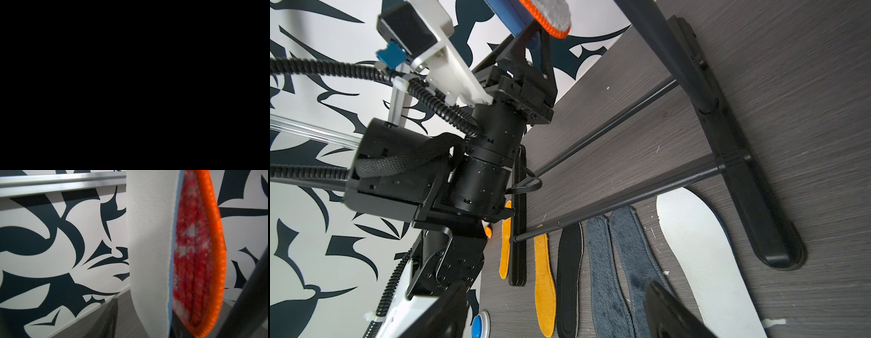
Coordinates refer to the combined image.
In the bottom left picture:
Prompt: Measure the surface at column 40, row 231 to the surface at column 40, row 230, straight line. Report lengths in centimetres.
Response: Roughly 0.2 centimetres.

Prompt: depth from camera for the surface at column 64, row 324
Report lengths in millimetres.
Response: That's 356 millimetres.

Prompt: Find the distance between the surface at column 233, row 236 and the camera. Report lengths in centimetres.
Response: Close to 31.4 centimetres.

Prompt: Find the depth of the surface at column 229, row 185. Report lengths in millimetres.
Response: Looks like 282 millimetres.

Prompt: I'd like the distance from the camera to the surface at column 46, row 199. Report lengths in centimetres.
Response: Its depth is about 23.3 centimetres.

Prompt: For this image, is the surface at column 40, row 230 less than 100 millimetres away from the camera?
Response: No.

